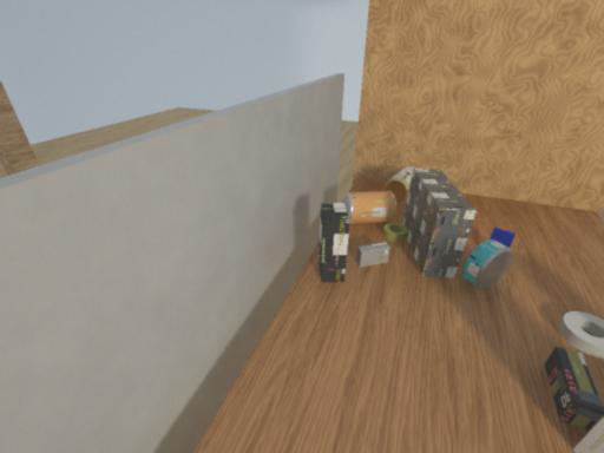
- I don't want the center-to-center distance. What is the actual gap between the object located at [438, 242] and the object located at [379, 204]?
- 21 mm
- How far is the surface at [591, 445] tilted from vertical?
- 0°
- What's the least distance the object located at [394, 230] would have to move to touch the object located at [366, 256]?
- 67 mm
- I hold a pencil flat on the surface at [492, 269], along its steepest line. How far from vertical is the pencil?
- 1°
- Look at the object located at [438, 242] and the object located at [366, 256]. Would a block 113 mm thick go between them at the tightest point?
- no
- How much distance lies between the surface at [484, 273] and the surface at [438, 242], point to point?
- 86 mm
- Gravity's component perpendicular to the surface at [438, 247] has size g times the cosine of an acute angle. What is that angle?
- 90°
